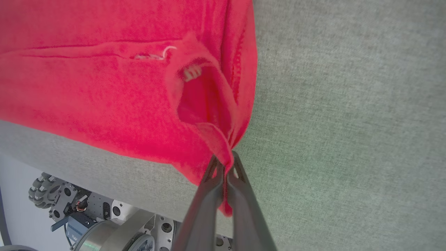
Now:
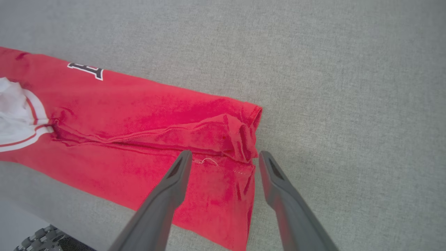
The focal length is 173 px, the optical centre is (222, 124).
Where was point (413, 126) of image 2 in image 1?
out of view
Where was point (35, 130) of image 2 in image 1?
out of view
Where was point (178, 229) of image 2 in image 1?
[156, 161]
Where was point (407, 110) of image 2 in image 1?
out of view
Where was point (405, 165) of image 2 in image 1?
out of view
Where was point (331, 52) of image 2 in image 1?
out of view
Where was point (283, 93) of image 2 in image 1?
out of view
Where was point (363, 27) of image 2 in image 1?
out of view
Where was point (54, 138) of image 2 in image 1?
out of view
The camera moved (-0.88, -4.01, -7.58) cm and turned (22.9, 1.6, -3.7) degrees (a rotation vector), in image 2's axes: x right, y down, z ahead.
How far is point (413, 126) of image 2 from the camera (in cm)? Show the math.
Match in image 1: out of view, so can't triangulate
Depth by eye: about 16.7 cm
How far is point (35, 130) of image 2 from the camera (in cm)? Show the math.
Match in image 1: out of view, so can't triangulate
Depth by eye: about 21.7 cm
